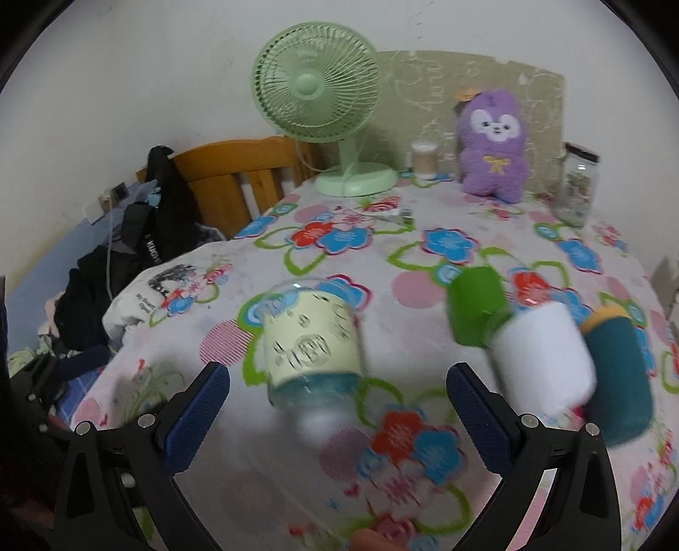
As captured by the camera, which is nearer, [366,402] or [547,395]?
[547,395]

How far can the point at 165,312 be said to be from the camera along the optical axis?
28.5 centimetres

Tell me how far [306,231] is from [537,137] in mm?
503

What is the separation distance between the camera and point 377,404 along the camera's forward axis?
0.17m

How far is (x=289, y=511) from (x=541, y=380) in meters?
0.17

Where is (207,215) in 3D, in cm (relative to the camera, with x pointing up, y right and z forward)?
(28.1, -49.2, 87.5)

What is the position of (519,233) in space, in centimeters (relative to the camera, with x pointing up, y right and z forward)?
(8.3, 26.5, 30.7)

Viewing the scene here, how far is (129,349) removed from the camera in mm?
242

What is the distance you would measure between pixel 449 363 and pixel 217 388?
168 millimetres

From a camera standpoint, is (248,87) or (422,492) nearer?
(422,492)

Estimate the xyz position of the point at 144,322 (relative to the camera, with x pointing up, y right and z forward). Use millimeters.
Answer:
(-42, -254, 274)

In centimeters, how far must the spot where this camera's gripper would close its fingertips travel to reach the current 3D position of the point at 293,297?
5.9

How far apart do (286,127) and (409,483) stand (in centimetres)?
48.1

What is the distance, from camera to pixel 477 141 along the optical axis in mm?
355

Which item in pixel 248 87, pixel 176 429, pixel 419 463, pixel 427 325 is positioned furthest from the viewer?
pixel 248 87

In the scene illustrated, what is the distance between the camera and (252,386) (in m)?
0.20

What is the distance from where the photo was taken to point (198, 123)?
2.093ft

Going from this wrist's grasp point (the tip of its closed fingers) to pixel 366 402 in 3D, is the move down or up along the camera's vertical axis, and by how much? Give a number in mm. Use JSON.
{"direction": "down", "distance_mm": 45}

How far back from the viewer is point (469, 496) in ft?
0.36

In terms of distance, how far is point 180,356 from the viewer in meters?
0.23

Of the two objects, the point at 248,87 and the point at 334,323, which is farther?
the point at 248,87

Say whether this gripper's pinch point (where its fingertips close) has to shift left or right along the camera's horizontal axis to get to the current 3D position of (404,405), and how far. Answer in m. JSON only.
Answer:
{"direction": "right", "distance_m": 0.047}

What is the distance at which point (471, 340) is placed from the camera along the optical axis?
0.612 feet

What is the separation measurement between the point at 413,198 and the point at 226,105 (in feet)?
1.99

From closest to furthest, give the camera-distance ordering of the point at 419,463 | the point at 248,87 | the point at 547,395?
1. the point at 547,395
2. the point at 419,463
3. the point at 248,87

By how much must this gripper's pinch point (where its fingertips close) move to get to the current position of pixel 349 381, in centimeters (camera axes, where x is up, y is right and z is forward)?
(-1.7, 0.6, 1.7)

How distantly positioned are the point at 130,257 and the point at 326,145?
2.365ft
